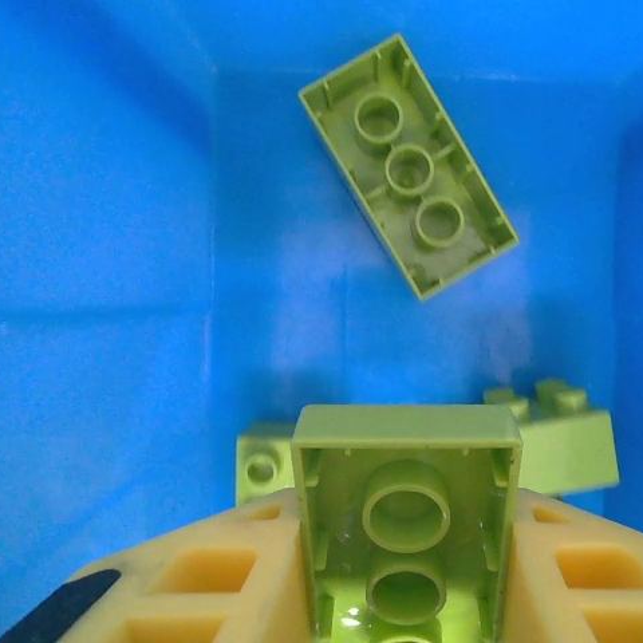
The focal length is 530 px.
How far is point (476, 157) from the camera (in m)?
0.159
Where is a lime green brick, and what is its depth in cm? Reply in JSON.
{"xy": [264, 462], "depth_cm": 14.3}
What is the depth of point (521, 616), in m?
0.065
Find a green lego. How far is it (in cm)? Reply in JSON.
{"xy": [407, 488], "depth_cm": 7.3}
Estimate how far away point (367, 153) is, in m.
0.142
